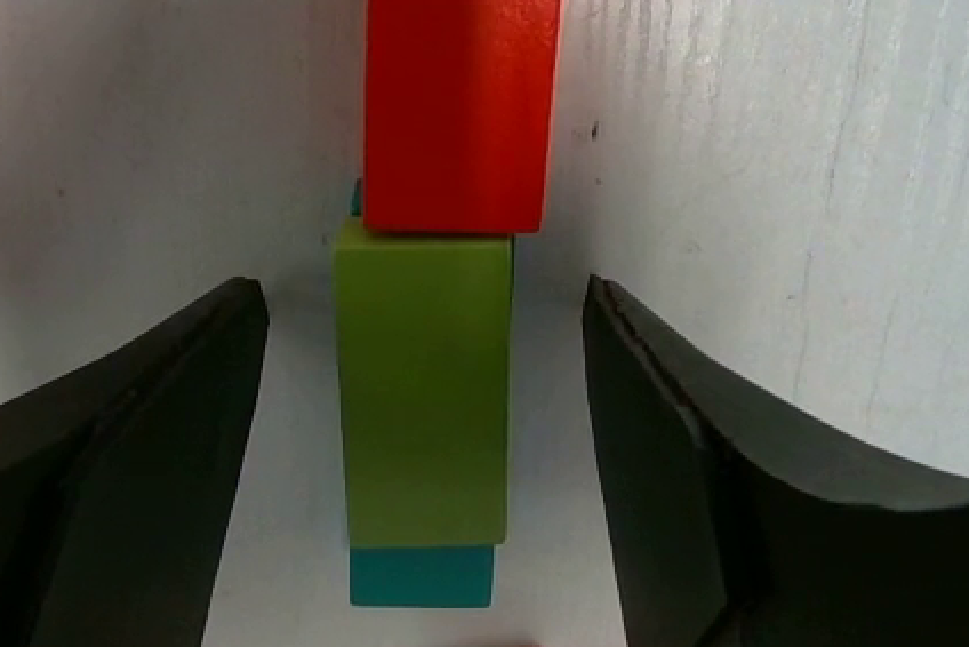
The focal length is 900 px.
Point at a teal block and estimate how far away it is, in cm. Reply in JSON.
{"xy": [446, 577], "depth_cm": 15.3}
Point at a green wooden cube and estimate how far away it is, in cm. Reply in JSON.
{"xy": [421, 300], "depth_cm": 12.5}
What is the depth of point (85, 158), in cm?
14.2
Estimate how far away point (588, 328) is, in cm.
14.8
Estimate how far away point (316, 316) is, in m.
0.15
